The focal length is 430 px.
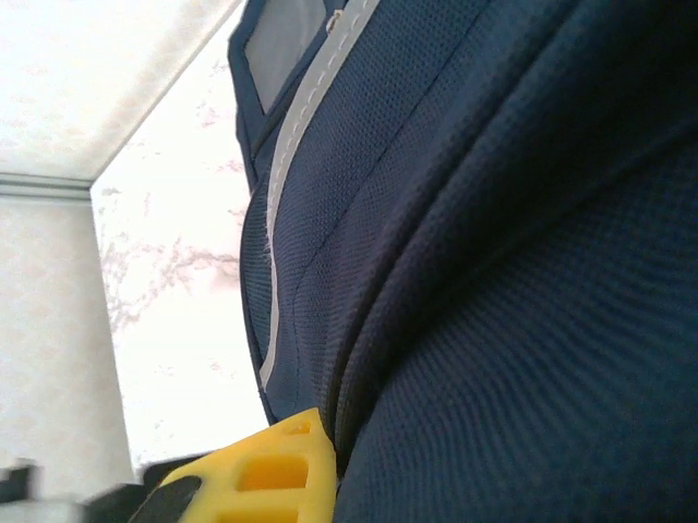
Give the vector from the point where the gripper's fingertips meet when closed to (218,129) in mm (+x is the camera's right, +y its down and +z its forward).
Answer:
(-141, -176, 356)

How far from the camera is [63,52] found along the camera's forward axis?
45.4 centimetres

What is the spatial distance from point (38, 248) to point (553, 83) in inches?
33.45

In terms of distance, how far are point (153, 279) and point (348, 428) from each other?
0.572 meters

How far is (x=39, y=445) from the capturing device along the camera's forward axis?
0.648 meters

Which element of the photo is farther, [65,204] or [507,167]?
[65,204]

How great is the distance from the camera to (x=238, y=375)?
0.449 m

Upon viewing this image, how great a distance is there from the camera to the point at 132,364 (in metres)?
0.638

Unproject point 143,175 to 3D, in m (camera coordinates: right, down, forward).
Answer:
(-0.284, -0.117, 0.580)

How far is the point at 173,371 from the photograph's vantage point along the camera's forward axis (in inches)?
21.59

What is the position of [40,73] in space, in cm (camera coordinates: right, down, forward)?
(-34.9, -21.1, 47.4)

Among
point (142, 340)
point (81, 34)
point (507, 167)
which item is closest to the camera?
point (507, 167)

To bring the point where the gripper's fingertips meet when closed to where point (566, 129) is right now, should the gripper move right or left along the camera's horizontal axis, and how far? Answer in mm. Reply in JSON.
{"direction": "right", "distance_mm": 25}

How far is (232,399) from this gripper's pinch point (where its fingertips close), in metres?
0.403

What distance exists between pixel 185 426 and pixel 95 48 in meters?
0.453

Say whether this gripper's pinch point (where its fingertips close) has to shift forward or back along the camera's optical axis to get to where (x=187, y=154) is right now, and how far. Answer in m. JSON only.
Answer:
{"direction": "forward", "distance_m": 0.405}

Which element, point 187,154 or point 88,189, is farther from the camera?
point 88,189

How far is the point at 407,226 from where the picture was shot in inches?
2.37

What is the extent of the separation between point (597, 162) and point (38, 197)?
0.875m

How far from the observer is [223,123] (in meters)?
0.444

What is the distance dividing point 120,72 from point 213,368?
14.54 inches

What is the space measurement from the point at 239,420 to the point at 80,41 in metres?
0.434

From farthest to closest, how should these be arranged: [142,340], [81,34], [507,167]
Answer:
[142,340]
[81,34]
[507,167]

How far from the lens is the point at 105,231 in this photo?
27.01 inches

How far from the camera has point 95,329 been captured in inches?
28.95

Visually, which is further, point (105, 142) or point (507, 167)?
point (105, 142)

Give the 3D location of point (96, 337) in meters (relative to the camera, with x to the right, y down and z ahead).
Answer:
(-0.442, 0.132, 0.734)
